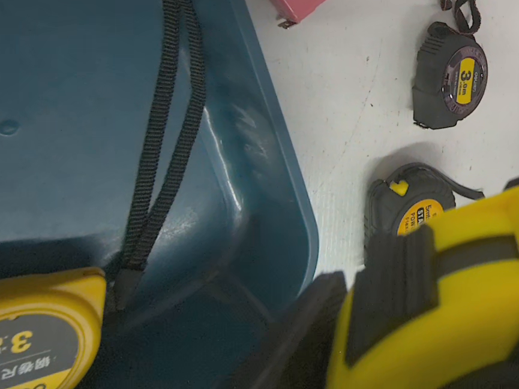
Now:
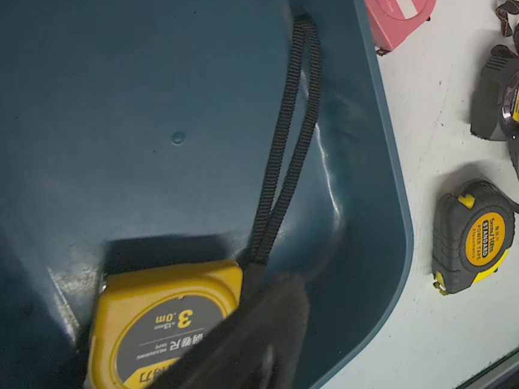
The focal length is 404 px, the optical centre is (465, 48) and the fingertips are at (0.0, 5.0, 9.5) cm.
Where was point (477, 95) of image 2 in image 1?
[414, 78]
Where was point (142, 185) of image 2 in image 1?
out of view
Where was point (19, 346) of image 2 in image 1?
out of view
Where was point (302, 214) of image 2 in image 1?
[192, 209]
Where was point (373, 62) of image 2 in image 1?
[248, 33]
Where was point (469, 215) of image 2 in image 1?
[401, 203]
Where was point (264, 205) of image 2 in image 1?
[140, 202]
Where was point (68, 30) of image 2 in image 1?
out of view
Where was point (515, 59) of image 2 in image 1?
[455, 35]
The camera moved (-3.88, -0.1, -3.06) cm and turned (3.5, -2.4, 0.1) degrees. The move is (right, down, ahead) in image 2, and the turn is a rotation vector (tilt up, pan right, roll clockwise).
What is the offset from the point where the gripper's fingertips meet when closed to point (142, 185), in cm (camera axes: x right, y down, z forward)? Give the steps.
In image 1: out of view, so can't triangulate
Estimated depth ≈ 20.1 cm
Right of the camera ≈ -16.2 cm
Down from the camera ≈ 6.4 cm
From the fingertips = (right, down, depth) - fingertips = (-16.2, 6.4, 20.1) - (0.0, 5.0, 9.5) = (-16.2, 1.4, 10.6) cm
Is that point where the fingertips would close? no
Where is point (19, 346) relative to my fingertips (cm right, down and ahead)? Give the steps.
In image 1: out of view, so can't triangulate
Estimated depth ≈ 16.7 cm
Right of the camera ≈ -18.6 cm
Down from the camera ≈ 11.6 cm
From the fingertips = (right, down, depth) - fingertips = (-18.6, 11.6, 16.7) - (0.0, 5.0, 9.5) = (-18.6, 6.6, 7.2) cm
Is that point where the fingertips would close? no
